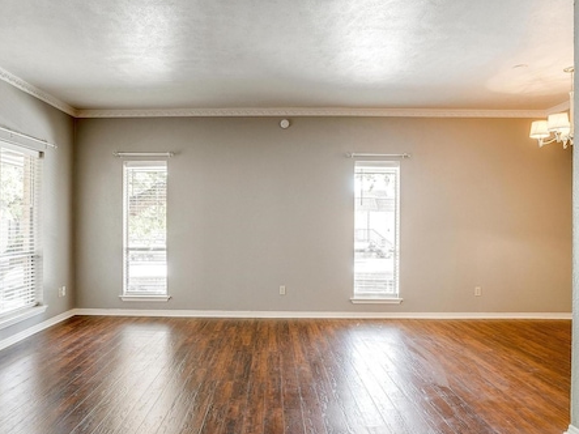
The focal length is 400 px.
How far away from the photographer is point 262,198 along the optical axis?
5506mm

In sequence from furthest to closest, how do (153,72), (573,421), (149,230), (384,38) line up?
(149,230), (153,72), (384,38), (573,421)

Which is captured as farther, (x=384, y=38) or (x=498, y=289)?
(x=498, y=289)

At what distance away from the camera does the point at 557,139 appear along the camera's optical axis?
4458 millimetres

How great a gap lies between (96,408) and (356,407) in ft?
5.93

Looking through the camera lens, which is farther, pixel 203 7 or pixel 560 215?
pixel 560 215

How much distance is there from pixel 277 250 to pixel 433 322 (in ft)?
7.38

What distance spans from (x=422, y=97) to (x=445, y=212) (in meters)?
1.59

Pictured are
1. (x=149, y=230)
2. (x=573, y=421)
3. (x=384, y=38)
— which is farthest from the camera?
(x=149, y=230)

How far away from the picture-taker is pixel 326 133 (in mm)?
5569

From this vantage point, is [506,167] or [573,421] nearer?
[573,421]

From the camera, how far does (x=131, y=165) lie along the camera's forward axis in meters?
5.42

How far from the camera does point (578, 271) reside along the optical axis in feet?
8.26

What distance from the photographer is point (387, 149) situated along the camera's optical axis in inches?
221

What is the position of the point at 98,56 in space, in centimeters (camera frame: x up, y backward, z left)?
(148, -359, 177)

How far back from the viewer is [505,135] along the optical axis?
5719mm

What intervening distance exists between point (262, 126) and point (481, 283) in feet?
12.1

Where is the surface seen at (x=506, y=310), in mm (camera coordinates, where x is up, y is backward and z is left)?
(-1271, -5677, -2920)

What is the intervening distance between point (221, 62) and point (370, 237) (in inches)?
120

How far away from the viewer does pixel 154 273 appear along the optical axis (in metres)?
5.41

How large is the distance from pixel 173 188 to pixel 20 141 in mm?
1886

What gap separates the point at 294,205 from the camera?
552 cm

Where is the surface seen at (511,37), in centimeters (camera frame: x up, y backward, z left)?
(147, -347, -181)
